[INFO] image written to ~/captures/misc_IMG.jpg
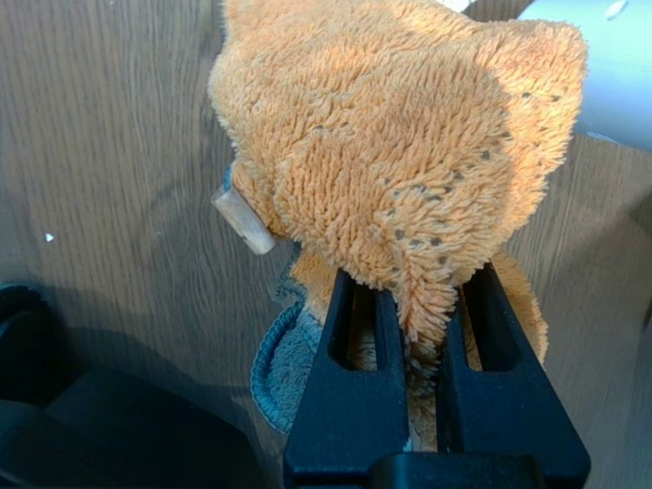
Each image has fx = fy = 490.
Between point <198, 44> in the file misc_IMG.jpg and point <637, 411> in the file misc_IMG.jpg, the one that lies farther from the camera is point <637, 411> in the file misc_IMG.jpg.
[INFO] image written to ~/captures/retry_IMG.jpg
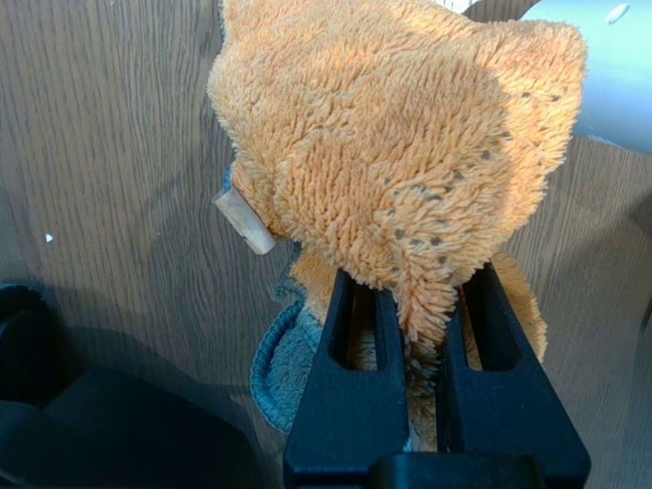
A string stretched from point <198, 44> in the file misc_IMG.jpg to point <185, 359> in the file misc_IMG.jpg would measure 302 millimetres.
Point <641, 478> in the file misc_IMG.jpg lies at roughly 476 millimetres from the camera.
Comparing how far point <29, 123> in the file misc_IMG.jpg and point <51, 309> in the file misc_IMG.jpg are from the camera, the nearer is point <29, 123> in the file misc_IMG.jpg.
